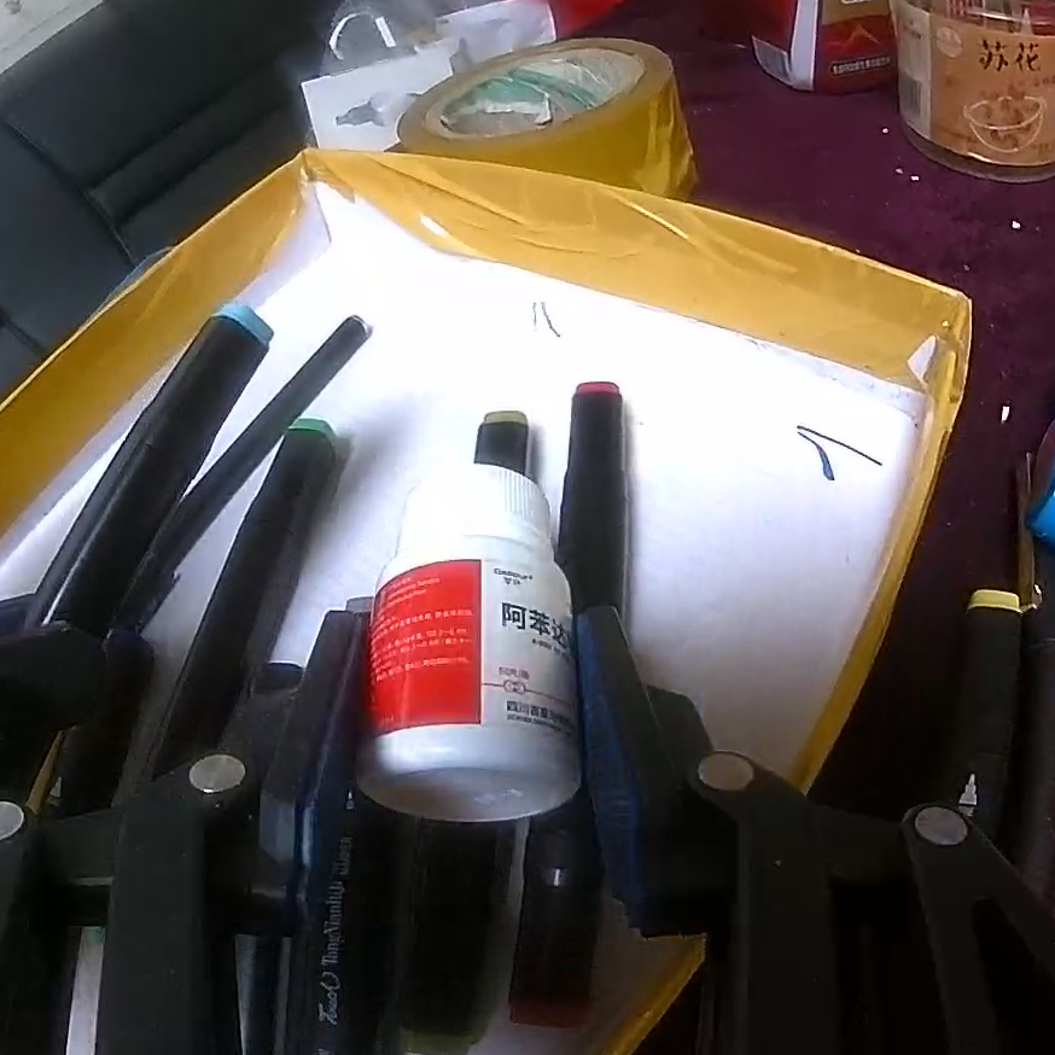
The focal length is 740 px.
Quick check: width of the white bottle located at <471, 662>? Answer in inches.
1.2 inches
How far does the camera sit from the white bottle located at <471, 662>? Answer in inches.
4.0 inches
